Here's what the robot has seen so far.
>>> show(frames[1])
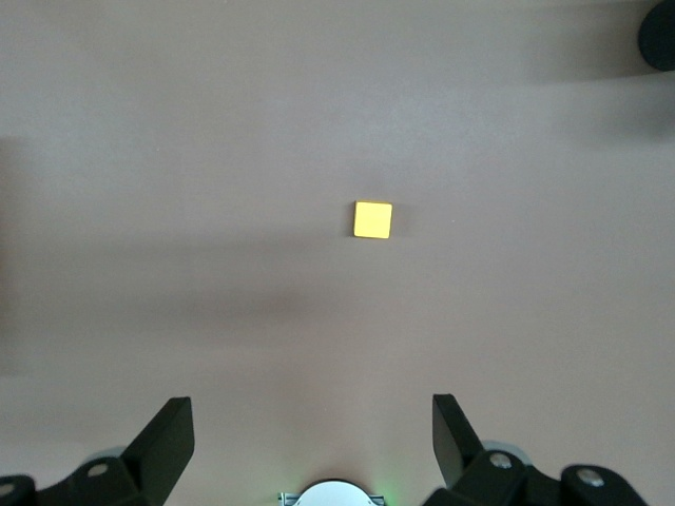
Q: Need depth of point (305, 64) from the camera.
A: ~0.584 metres
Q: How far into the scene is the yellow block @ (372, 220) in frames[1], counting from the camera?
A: ~0.582 metres
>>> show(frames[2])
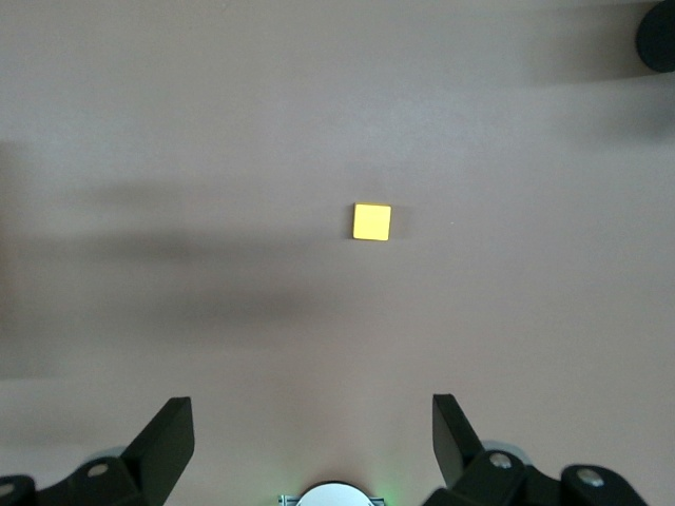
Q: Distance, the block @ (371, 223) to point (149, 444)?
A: ~0.488 metres
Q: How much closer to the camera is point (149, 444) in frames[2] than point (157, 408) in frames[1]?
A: 0.579 metres
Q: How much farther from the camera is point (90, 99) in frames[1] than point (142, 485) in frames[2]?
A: 0.482 metres
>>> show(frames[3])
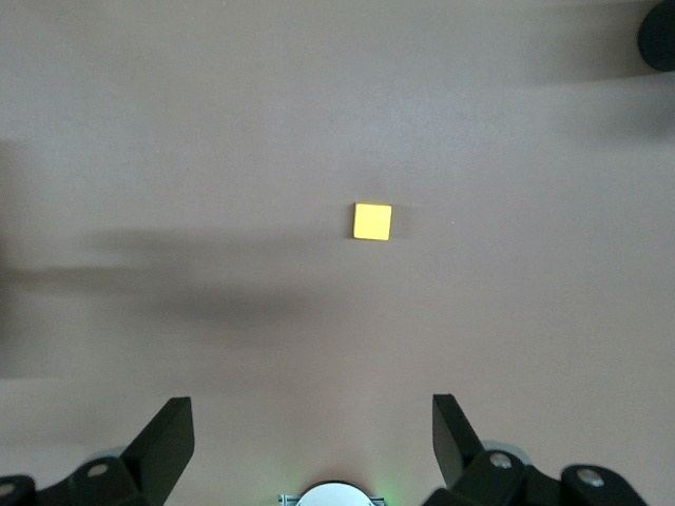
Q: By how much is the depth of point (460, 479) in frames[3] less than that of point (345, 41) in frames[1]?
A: 0.474 metres
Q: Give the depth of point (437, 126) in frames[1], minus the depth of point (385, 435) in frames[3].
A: -0.100 metres
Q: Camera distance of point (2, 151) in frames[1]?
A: ~0.613 metres
